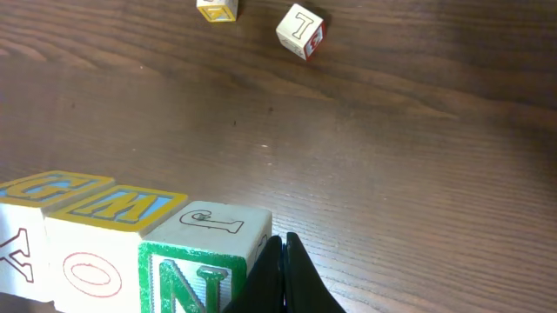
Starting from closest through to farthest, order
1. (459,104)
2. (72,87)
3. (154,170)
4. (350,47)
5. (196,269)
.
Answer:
(196,269) < (459,104) < (350,47) < (154,170) < (72,87)

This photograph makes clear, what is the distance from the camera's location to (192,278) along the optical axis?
0.233 ft

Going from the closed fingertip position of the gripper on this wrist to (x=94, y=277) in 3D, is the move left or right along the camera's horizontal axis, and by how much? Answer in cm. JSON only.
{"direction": "left", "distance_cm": 4.9}

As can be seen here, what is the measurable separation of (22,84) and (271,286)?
43.2cm

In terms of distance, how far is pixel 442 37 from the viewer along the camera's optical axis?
240 millimetres

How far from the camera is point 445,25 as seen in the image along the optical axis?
0.788 feet

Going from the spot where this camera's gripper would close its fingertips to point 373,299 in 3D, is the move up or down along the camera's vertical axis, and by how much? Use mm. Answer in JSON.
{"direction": "down", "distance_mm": 88}

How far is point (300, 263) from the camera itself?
0.235ft

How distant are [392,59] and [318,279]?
23.5cm

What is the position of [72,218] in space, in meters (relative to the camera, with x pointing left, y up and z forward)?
(0.056, -0.017, 0.077)

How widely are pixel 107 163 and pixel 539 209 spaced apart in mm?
399

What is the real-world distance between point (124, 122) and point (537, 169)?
0.38 meters

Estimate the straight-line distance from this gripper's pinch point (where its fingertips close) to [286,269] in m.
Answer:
0.03

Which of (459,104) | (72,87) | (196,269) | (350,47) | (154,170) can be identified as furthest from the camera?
(72,87)

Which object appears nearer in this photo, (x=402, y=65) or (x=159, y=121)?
(x=402, y=65)

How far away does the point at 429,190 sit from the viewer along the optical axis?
23.4 cm

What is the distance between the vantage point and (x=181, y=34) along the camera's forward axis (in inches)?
11.67

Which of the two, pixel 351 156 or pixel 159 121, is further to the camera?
pixel 159 121

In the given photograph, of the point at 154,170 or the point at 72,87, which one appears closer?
the point at 154,170

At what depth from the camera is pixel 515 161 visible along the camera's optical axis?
222 millimetres

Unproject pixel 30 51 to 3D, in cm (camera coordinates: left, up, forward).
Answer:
(29.9, 12.7, 34.2)

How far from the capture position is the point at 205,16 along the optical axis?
0.28 m

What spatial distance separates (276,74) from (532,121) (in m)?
0.21

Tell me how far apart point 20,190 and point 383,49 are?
0.26 metres

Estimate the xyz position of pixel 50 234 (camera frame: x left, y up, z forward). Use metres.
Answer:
(0.062, -0.022, 0.077)

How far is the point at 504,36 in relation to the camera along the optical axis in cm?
23.0

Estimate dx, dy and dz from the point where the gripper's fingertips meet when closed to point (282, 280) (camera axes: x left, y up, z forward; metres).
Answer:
(-0.002, 0.004, -0.026)
